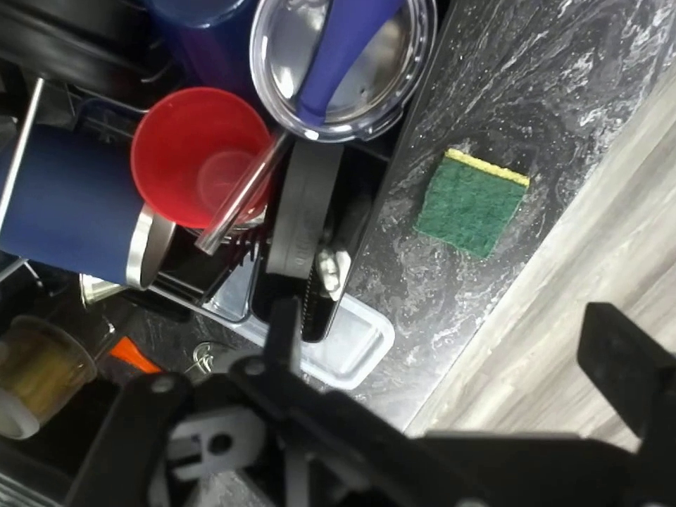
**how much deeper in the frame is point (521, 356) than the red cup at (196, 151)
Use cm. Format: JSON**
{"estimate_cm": 139}

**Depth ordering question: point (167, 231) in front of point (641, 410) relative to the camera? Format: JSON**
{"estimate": false}

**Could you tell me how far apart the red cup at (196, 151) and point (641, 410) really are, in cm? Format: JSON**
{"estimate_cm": 29}

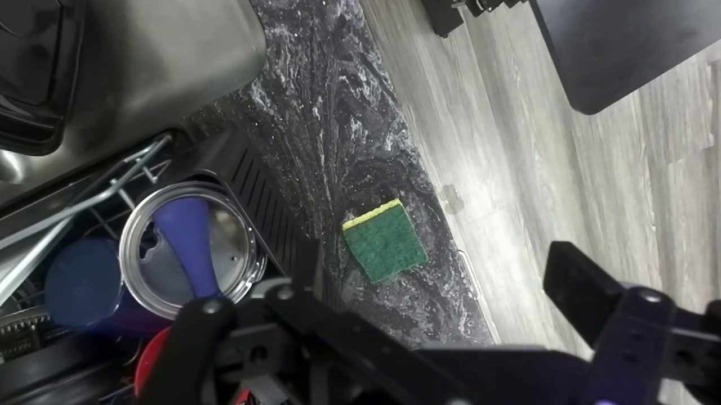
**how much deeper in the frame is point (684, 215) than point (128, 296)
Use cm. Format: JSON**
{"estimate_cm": 133}

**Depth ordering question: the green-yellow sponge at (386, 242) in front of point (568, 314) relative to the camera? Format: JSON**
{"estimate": false}

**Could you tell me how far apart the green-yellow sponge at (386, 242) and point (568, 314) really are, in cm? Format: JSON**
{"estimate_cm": 32}

